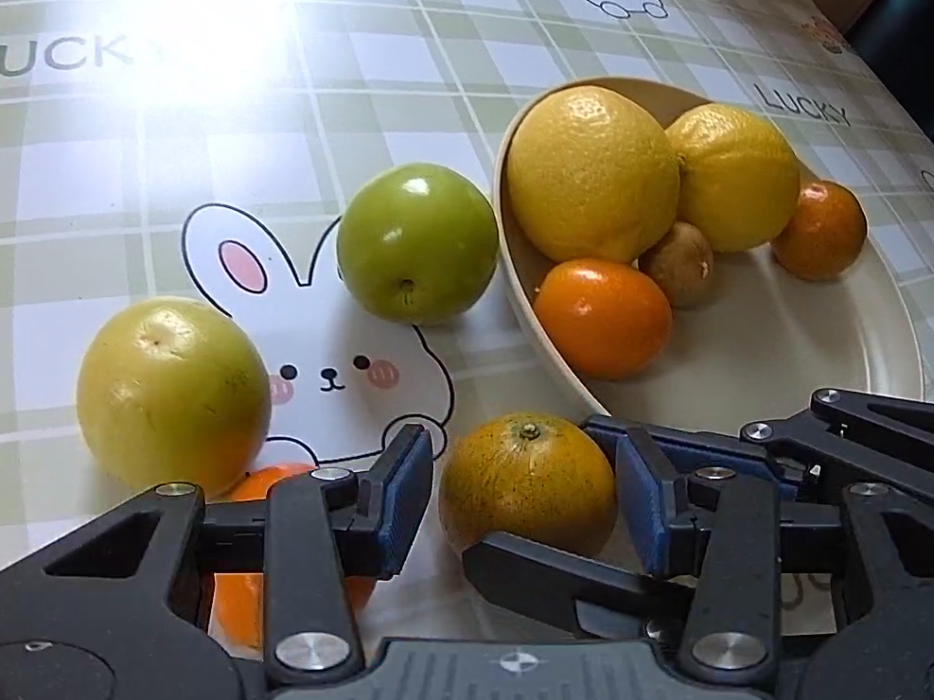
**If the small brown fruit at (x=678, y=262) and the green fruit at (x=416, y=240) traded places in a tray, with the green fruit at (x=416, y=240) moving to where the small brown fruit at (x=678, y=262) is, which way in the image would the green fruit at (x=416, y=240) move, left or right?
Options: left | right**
right

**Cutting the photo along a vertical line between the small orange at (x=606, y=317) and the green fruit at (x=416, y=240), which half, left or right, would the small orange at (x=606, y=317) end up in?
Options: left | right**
right

